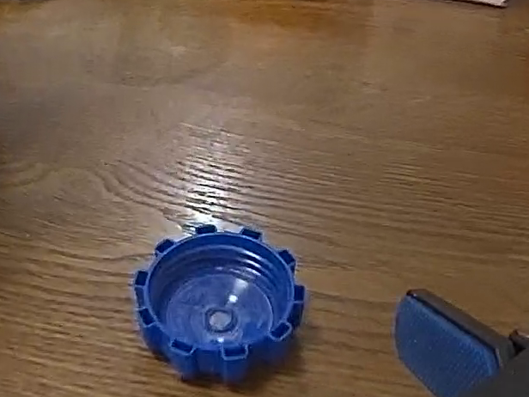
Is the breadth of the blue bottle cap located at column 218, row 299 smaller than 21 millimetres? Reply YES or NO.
NO
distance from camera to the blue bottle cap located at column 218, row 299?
206 millimetres
